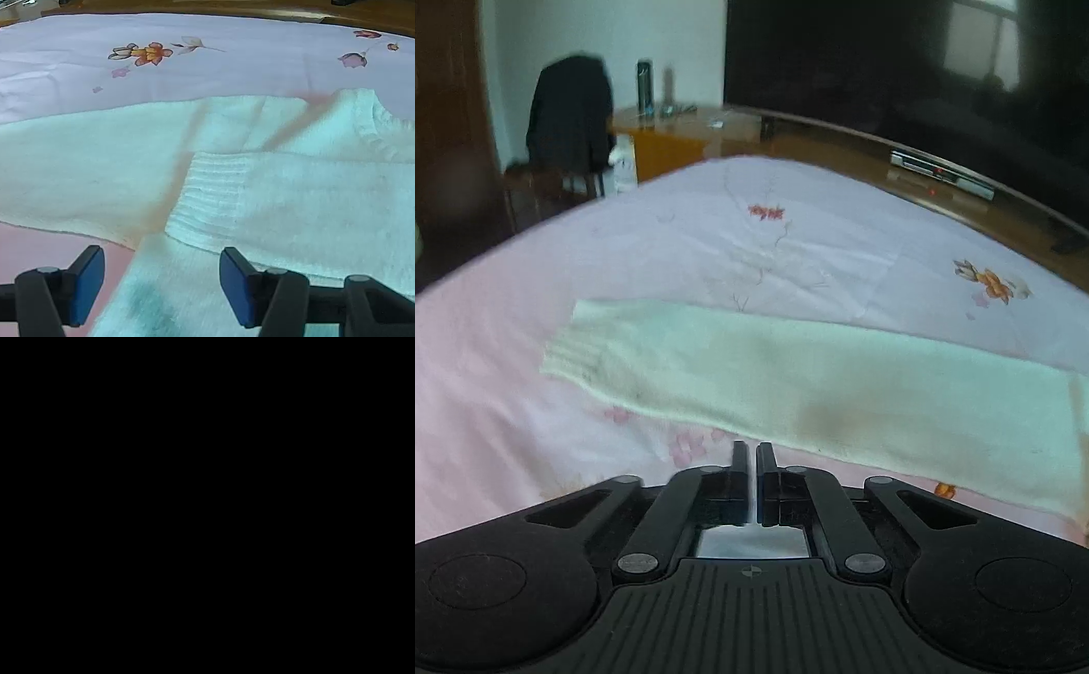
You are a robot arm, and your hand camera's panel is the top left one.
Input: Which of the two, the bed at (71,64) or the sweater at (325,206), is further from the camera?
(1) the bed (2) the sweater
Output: (1)
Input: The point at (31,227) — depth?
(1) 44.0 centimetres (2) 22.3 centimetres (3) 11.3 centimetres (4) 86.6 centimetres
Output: (2)
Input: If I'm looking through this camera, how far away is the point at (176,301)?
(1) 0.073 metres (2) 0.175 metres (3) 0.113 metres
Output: (2)
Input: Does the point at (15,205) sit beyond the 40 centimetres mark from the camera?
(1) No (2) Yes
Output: (1)
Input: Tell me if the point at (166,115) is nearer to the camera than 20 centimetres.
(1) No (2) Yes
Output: (1)
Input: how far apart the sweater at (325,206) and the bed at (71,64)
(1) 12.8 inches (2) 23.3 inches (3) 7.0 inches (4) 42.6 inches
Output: (1)
